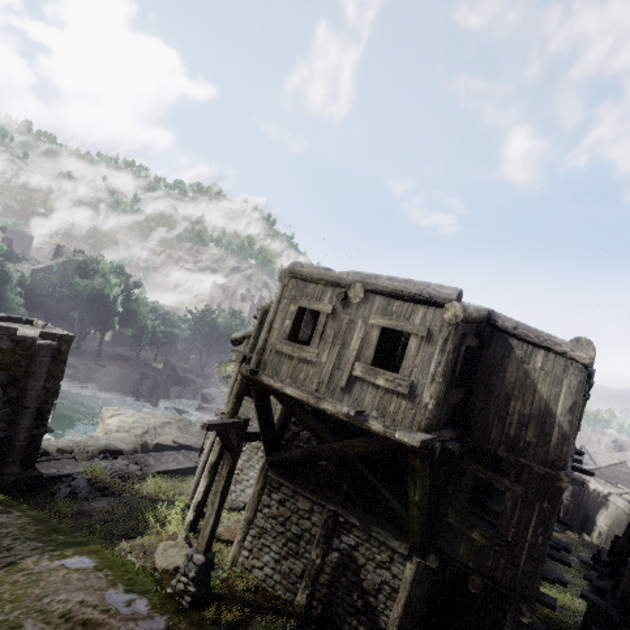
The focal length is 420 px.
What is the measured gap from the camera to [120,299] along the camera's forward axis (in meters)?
50.9

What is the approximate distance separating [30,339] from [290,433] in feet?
32.3

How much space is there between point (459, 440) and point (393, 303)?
3.51 meters

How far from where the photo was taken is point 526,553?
8.74 meters

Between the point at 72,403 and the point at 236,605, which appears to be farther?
the point at 72,403

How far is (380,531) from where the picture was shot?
1007 centimetres

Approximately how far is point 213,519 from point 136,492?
8.41 metres

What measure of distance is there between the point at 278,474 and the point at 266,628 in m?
3.71

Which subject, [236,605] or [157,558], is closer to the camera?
[236,605]

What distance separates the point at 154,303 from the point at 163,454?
52.8m

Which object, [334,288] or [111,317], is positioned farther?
[111,317]

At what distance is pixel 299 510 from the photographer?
11.4 m

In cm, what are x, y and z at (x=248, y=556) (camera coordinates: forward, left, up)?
(1189, 196, -718)

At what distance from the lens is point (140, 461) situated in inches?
846

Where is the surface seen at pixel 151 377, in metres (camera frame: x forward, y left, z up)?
(58.52, 23.19, -9.20)

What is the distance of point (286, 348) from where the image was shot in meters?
10.3

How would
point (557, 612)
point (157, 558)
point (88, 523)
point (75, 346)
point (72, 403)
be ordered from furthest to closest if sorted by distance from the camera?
point (75, 346)
point (72, 403)
point (557, 612)
point (88, 523)
point (157, 558)

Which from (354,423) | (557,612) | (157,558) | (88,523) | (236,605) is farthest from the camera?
(557,612)

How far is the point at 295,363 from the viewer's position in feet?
33.3

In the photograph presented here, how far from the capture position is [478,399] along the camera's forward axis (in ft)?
32.6

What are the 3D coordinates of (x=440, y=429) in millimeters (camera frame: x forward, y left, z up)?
(8811, -2666, -2488)

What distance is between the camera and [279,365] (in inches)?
408

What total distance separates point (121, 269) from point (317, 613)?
5580 cm
